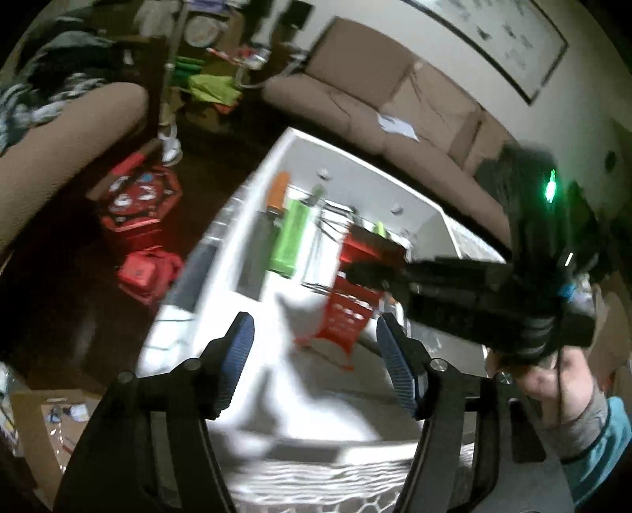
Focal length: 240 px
The z-distance from the camera to point x=501, y=242 is 1.236 m.
Of point x=241, y=150 and point x=289, y=418, the one with the larger depth is point x=241, y=150.
The photo places point x=475, y=160 at a depth of 1.359 m.
Seen from the camera, point x=446, y=348 lies at a depth of 0.293 m.
